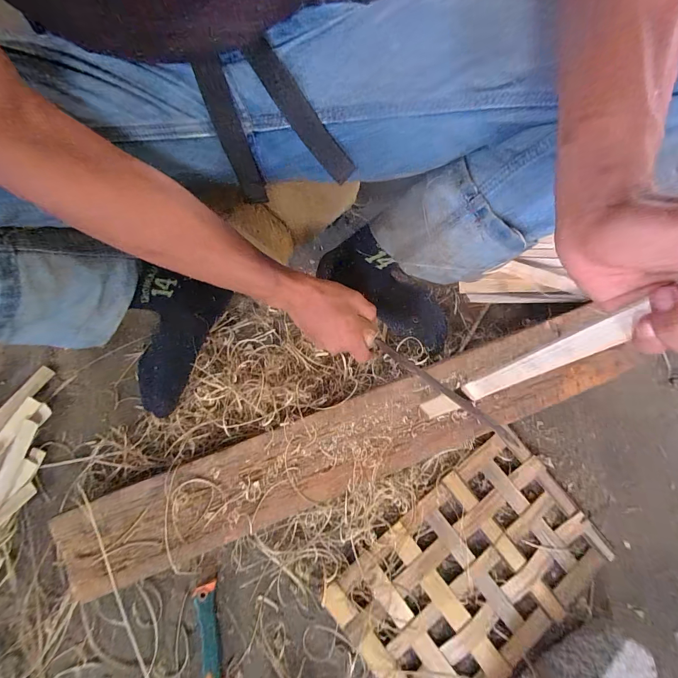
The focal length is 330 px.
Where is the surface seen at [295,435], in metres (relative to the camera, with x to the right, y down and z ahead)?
(-0.058, 0.128, 0.445)

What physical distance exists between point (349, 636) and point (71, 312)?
1.681 feet

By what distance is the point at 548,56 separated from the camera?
25.5 cm

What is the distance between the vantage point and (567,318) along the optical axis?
0.492 metres

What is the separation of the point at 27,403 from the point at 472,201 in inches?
25.75

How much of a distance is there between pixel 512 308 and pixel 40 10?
60.5 cm

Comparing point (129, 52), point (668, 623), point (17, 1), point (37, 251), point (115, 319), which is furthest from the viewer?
point (668, 623)

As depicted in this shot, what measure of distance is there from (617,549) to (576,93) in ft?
1.860

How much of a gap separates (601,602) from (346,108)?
68.0 cm

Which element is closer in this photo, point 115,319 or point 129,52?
point 129,52

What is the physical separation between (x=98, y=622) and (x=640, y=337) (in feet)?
2.173

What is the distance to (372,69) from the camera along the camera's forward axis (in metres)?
0.289

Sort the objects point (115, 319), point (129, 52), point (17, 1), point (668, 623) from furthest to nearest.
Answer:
point (668, 623), point (115, 319), point (129, 52), point (17, 1)

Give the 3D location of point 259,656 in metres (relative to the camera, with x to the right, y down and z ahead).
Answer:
(-0.103, 0.409, 0.429)

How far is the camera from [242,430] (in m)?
0.475

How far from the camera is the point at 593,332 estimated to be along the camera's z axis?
241 millimetres

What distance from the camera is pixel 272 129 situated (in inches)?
12.11

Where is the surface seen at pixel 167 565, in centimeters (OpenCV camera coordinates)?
(-21.2, 28.0, 41.2)

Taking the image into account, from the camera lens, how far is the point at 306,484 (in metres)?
0.436

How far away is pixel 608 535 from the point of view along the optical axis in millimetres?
466

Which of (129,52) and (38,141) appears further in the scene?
(129,52)

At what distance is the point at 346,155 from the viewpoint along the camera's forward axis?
334mm

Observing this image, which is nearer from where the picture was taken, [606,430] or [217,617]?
[217,617]
